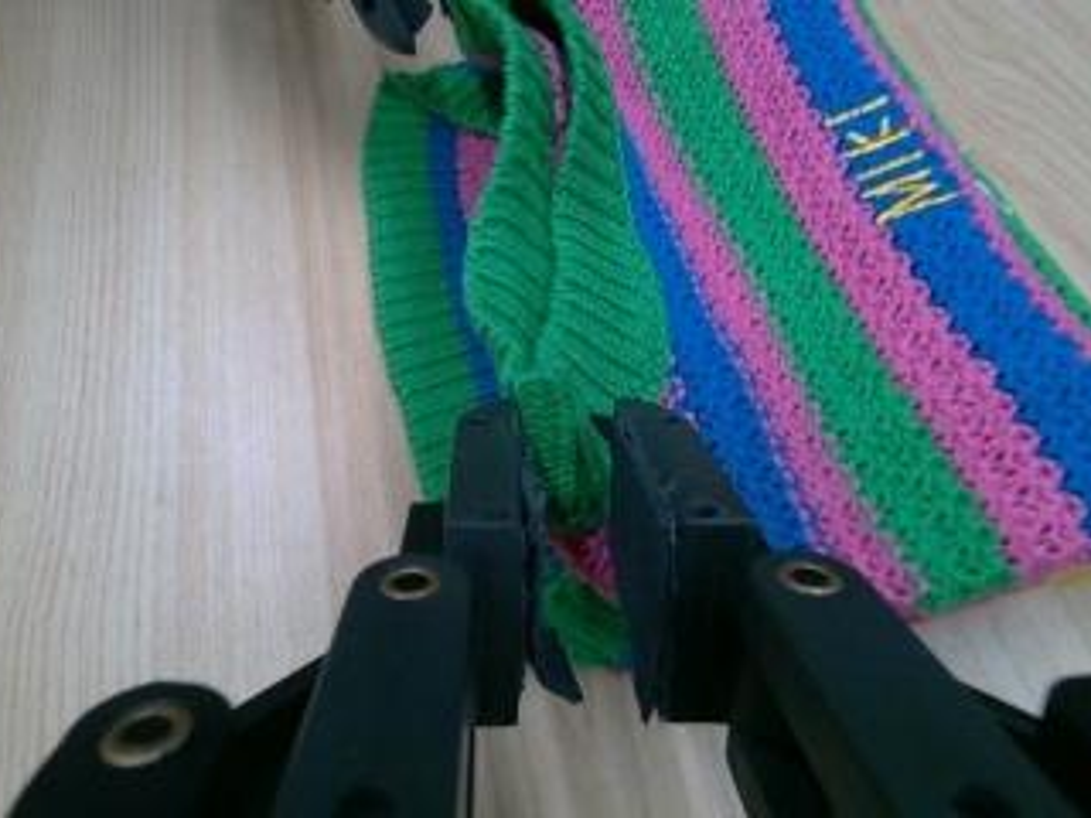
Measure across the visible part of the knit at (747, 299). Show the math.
Physical size ≈ 13.0 cm
Opposite edges: (386, 351), (1047, 257)
Size in pixels = √((1047 - 386)² + (351 - 257)²) = 668 px
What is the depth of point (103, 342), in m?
0.165
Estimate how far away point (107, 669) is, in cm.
13.3
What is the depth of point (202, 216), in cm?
18.3
